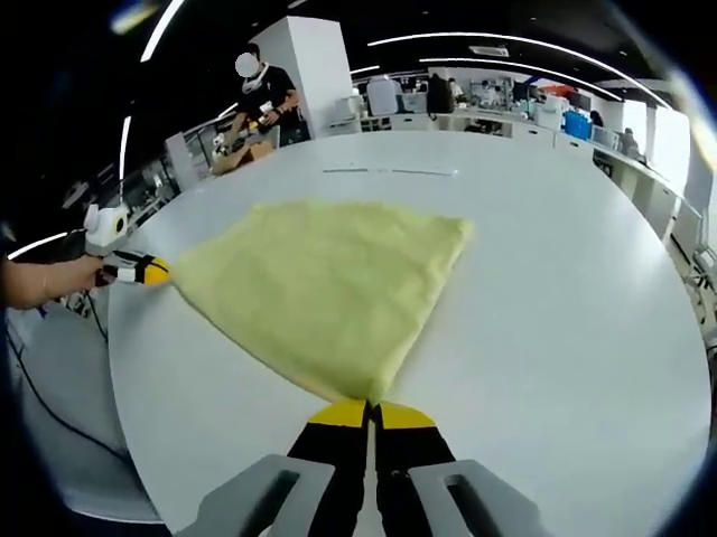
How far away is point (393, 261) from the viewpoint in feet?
0.664

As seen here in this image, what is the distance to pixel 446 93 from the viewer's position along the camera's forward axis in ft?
4.870

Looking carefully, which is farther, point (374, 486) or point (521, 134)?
point (521, 134)

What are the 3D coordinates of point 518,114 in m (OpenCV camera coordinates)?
(3.128, -3.687, 3.174)

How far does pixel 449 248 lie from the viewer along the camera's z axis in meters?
0.204

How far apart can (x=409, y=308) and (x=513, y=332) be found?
0.077 m

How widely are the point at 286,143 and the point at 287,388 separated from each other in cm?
163.6

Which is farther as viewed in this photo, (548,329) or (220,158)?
(220,158)

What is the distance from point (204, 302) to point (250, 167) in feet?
3.138

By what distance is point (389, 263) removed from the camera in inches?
7.94

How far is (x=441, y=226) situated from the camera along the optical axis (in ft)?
0.761

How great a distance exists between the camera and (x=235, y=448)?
0.353 feet

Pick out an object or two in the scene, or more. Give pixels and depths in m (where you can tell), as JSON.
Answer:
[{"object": "cloth", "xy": [326, 286], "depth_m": 0.196}, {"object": "person", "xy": [263, 95]}, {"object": "strip", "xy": [390, 172], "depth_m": 0.406}, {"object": "table", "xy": [560, 292], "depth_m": 0.151}]

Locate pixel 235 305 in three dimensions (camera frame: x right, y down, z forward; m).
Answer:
(-0.128, 0.015, 0.203)

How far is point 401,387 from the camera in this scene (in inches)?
5.05

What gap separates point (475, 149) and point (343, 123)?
2.375m

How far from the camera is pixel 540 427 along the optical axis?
0.090 m
